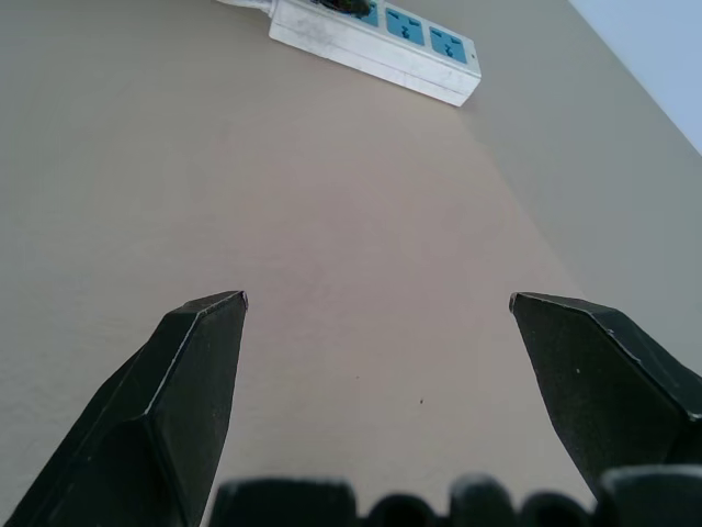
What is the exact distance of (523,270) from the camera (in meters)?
0.328

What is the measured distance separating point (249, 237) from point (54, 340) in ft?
0.347

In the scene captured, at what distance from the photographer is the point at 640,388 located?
6.3 centimetres

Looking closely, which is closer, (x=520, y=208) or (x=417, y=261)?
(x=417, y=261)

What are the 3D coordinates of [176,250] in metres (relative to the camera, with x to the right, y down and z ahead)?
(-0.087, -0.006, 0.222)

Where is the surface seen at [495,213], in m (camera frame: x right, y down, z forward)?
(0.122, -0.040, 0.350)

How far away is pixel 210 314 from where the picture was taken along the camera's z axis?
0.265 ft

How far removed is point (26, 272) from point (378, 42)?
27.8 cm

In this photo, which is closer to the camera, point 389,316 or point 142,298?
point 142,298

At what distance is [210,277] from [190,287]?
1.2 centimetres

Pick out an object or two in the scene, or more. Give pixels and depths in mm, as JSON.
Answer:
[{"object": "strip", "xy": [378, 45], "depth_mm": 331}]

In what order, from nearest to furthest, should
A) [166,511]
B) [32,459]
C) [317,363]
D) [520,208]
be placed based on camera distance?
[166,511]
[32,459]
[317,363]
[520,208]

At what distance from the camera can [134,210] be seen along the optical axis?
0.222m

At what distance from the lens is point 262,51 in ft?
1.075

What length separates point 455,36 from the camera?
367 mm

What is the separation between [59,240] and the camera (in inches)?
7.85

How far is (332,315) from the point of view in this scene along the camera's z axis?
0.805ft

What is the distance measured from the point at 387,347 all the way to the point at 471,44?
28.1cm
